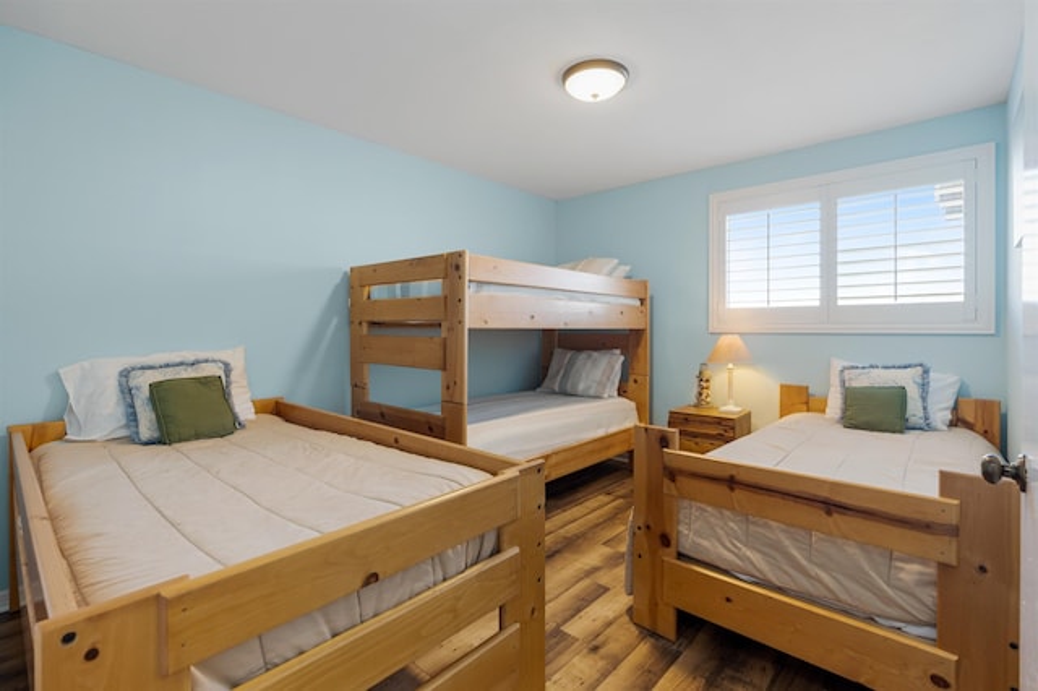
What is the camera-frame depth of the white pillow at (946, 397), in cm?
253.5
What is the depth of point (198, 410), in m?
2.021
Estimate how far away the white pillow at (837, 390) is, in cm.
279.1
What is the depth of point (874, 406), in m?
2.465
